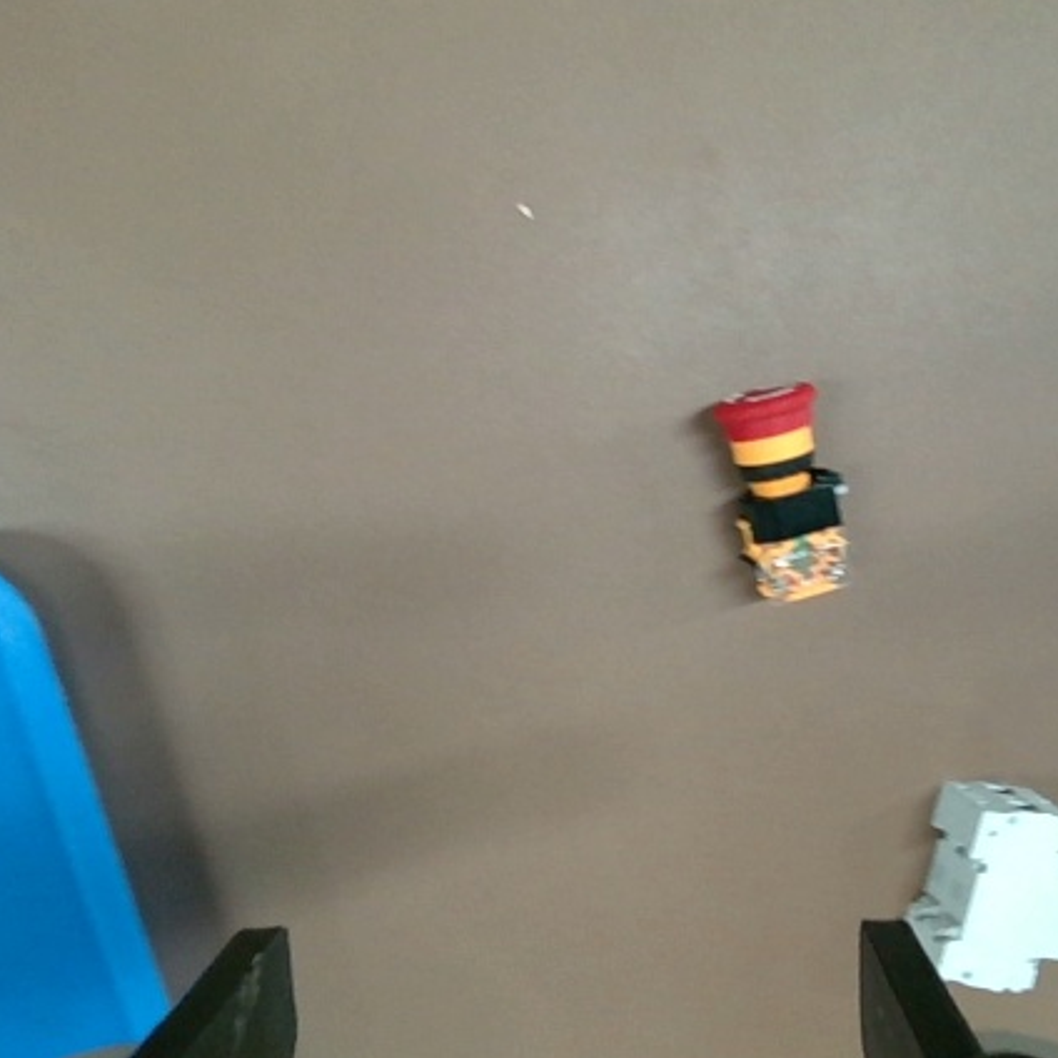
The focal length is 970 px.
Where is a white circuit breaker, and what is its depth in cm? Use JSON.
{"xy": [1016, 882], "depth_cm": 38.7}
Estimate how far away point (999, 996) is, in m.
0.44
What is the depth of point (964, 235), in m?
0.38
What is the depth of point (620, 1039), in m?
0.41
